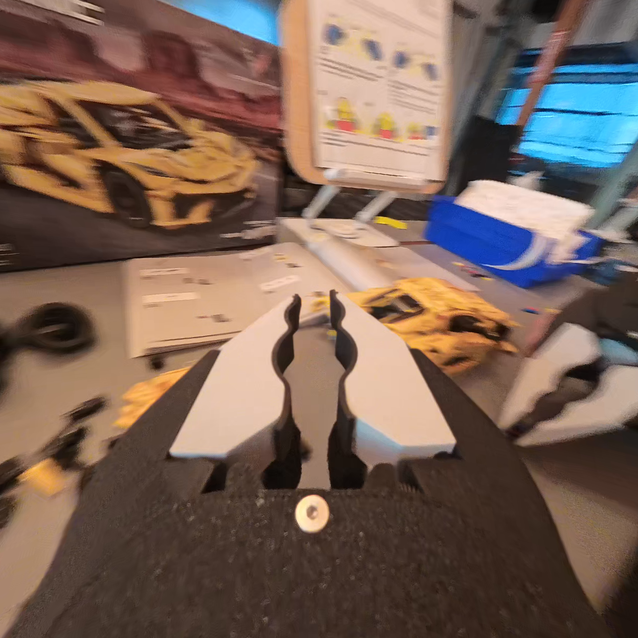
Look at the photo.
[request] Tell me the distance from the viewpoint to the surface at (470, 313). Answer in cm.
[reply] 28.3
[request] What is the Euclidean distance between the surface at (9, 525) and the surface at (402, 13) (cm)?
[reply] 74.0
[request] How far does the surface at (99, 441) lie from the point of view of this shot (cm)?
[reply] 18.2
